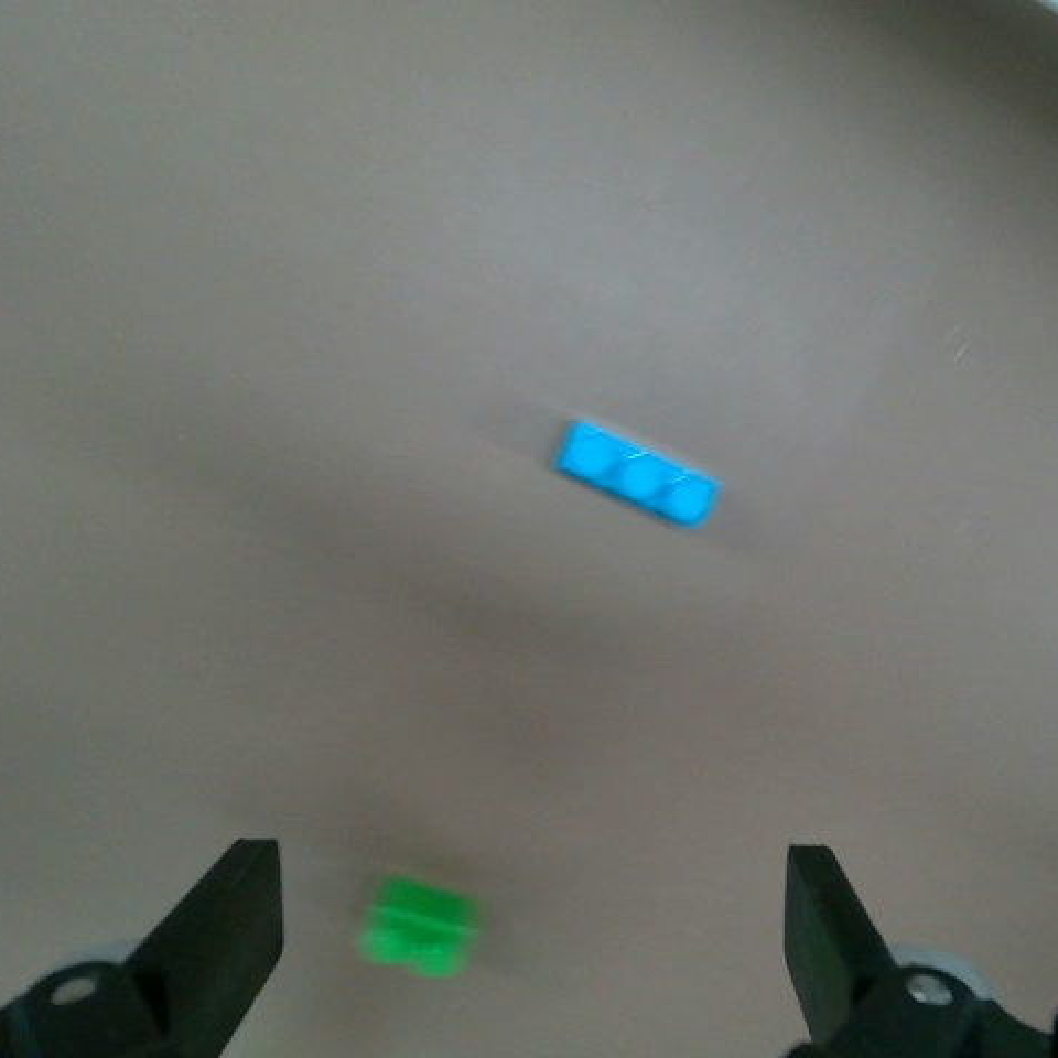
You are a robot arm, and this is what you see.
End to end, the block located at <596, 457> spans about 10 centimeters.
The width of the block located at <596, 457> is 3 centimeters.
